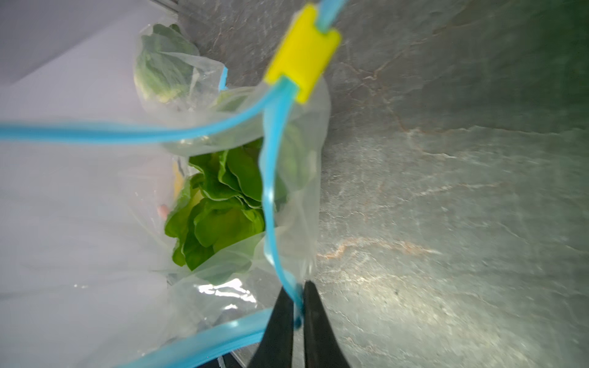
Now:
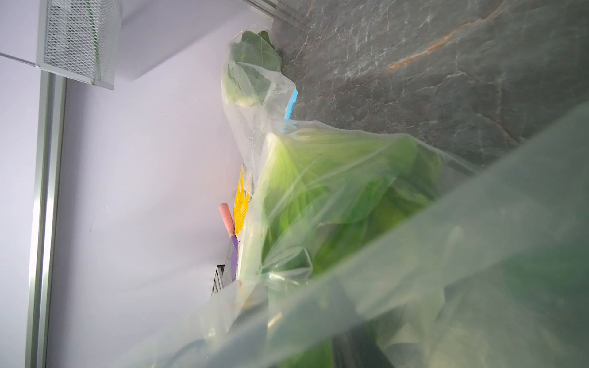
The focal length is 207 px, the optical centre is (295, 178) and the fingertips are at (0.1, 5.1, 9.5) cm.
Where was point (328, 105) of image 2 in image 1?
[252, 80]
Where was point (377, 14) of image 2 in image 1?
[275, 8]
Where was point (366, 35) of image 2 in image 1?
[270, 23]
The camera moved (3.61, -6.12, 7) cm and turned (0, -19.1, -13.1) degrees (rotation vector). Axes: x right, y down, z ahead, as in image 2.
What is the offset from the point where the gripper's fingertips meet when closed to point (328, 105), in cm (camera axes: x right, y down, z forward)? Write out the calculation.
In image 1: (252, 80)
Lens distortion: small, but non-square pixels can throw off triangulation
Estimated depth ≈ 26.8 cm
Right of the camera ≈ 4.2 cm
Down from the camera ≈ -8.8 cm
Offset = (right, down, depth) − fingertips = (4.2, -8.8, 26.8) − (0.1, 5.1, 9.5) = (4.1, -13.9, 17.3) cm
Between the fingers? no
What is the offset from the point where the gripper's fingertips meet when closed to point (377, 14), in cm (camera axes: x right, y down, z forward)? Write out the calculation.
In image 1: (275, 8)
Lens distortion: small, but non-square pixels can throw off triangulation
Estimated depth ≈ 21.4 cm
Right of the camera ≈ 8.4 cm
Down from the camera ≈ -15.9 cm
Offset = (right, down, depth) − fingertips = (8.4, -15.9, 21.4) − (0.1, 5.1, 9.5) = (8.3, -21.0, 11.9) cm
Between the fingers? no
